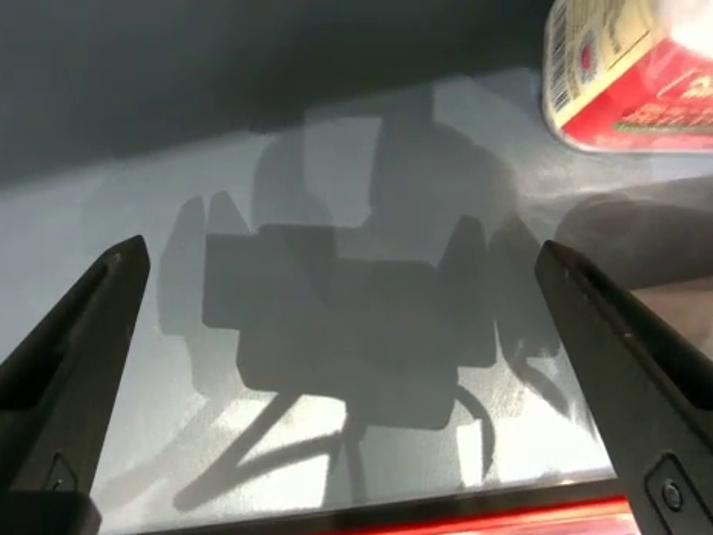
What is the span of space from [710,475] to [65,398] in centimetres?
9.8

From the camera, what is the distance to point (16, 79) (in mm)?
187

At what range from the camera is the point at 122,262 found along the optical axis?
0.110 m

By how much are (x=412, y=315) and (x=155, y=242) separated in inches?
3.75

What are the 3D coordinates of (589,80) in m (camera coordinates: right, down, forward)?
(0.058, -0.047, 0.135)

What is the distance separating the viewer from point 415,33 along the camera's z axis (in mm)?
180

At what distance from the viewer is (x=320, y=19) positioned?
0.182m

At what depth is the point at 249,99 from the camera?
0.182 meters

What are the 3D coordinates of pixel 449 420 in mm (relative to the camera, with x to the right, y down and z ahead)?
(30, 50, 169)

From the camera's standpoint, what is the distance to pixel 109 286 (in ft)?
0.333

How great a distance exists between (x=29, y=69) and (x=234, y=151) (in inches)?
3.54

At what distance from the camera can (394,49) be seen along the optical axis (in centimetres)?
18.0

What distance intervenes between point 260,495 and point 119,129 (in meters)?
0.142

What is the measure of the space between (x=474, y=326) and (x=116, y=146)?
14.4 centimetres

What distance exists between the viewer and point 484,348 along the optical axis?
0.560 feet

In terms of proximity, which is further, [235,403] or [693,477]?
[235,403]

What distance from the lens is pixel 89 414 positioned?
9.0 cm

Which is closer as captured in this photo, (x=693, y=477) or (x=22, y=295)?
(x=693, y=477)

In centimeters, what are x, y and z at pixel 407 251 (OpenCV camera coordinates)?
(1.7, -0.5, 17.5)

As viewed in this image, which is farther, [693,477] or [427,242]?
[427,242]

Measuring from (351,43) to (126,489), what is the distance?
177 mm
